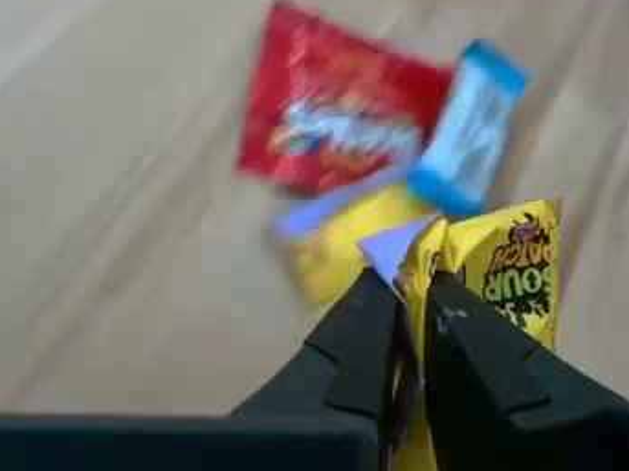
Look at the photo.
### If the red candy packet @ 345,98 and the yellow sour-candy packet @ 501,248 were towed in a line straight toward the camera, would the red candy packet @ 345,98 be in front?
no

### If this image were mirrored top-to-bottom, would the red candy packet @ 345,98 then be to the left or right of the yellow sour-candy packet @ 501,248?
left

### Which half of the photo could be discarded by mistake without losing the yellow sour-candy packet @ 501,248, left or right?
left

